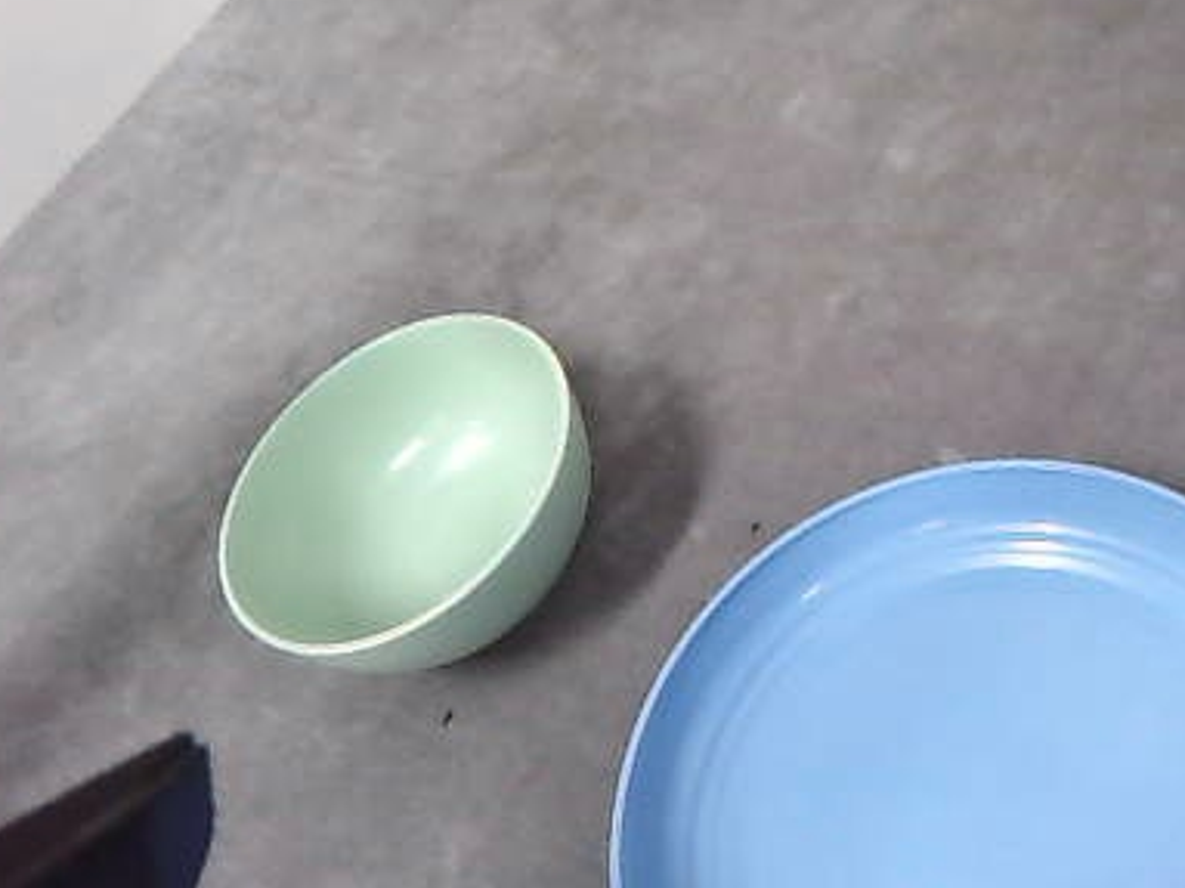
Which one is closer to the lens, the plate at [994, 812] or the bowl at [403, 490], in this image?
Should be the plate.

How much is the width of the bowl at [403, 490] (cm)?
Around 13.2 centimeters, I'd say.

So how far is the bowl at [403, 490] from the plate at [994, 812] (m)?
The distance is about 0.268 meters.

